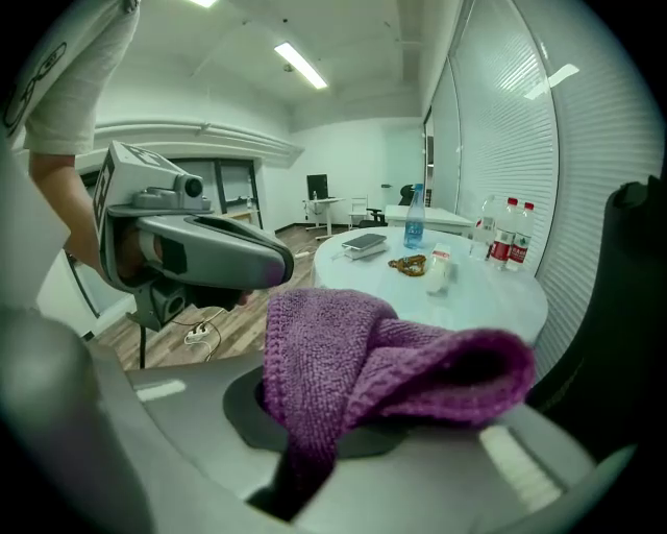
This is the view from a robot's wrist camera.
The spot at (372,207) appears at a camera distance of 145.7 inches.
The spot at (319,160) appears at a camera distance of 144.2 inches.
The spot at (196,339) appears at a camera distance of 40.0 inches.
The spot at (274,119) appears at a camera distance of 116.0 inches.
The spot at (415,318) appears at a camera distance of 9.9 inches.
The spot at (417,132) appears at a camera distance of 100.8 inches.
